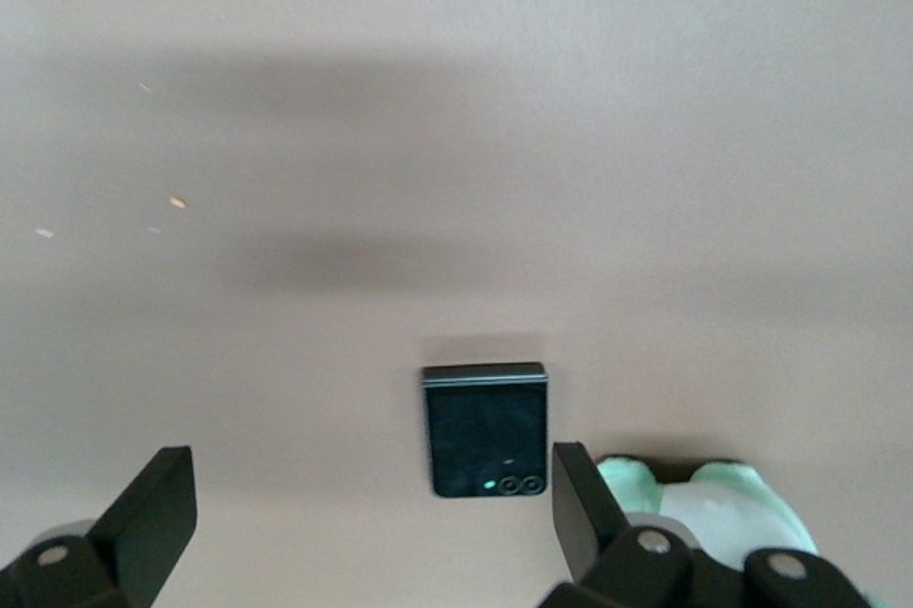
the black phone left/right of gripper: Right.
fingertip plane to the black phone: 0.185 m.
